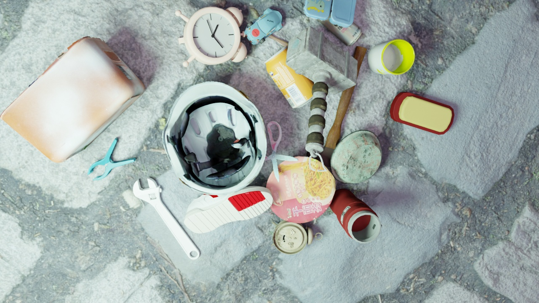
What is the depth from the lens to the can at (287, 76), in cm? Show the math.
Edge pixels: (273, 54), (307, 102)
Physical size across the line of sight ≈ 14.8 cm
Apparent size = √((307 − 273)² + (102 − 54)²) = 59 px
Focal length ≈ 390 px
Depth = focal length × physical size / apparent size = 390 × 14.8 / 59 = 97.8 cm
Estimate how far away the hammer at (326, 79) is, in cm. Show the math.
Edge pixels: (294, 36), (322, 161)
Physical size across the line of sight ≈ 29.2 cm
Apparent size = √((322 − 294)² + (161 − 36)²) = 128 px
Depth = focal length × physical size / apparent size = 390 × 29.2 / 128 = 89.0 cm
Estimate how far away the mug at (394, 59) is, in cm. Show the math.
Edge pixels: (367, 56), (415, 56)
Physical size across the line of sight ≈ 11.8 cm
Apparent size = 415 − 367 = 48 px
Depth = focal length × physical size / apparent size = 390 × 11.8 / 48 = 95.9 cm
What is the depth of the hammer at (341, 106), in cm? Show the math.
Edge pixels: (362, 47), (325, 163)
Physical size across the line of sight ≈ 32.4 cm
Apparent size = √((362 − 325)² + (163 − 47)²) = 122 px
Depth = focal length × physical size / apparent size = 390 × 32.4 / 122 = 103.6 cm
